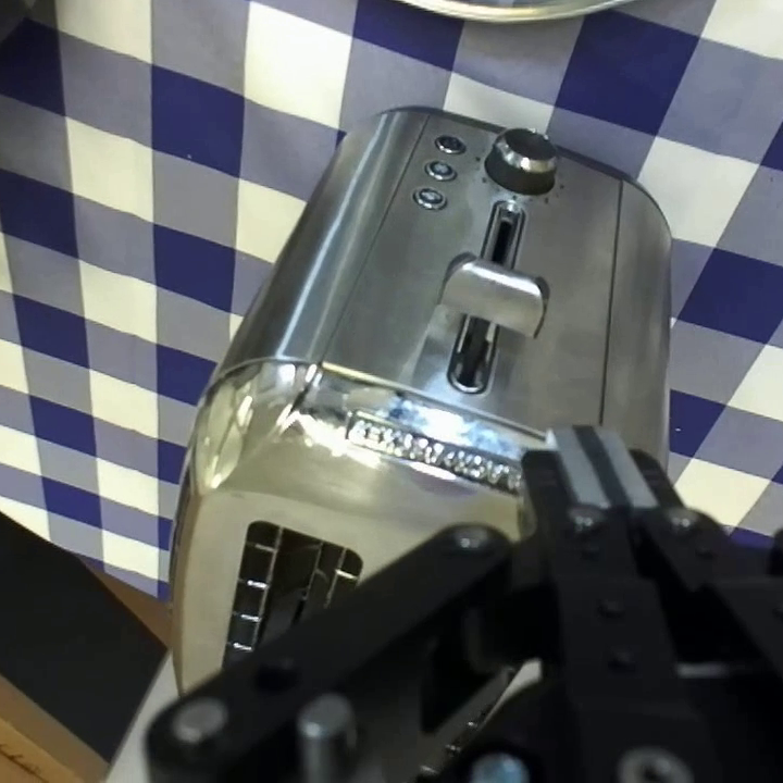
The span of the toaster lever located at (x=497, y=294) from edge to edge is 1.5 centimeters.
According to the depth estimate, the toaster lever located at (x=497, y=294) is 22.2 centimeters from the camera.
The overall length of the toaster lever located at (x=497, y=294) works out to 2.9 centimeters.
